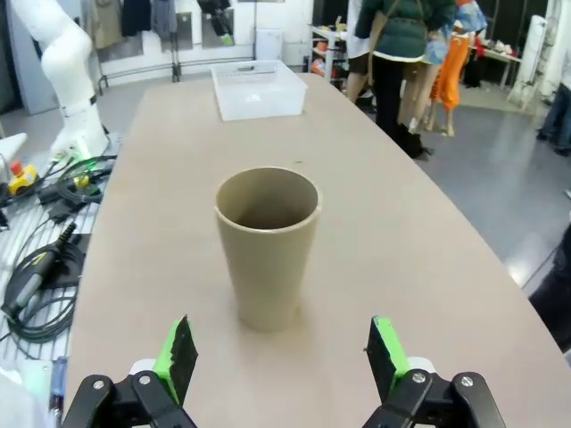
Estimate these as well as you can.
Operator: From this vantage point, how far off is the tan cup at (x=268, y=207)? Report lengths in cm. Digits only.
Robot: 30.8
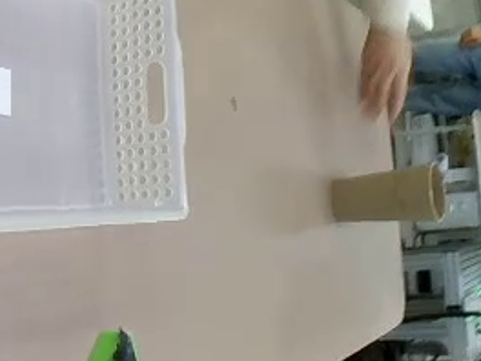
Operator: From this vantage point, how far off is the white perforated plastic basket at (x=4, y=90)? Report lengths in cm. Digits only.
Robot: 45.5
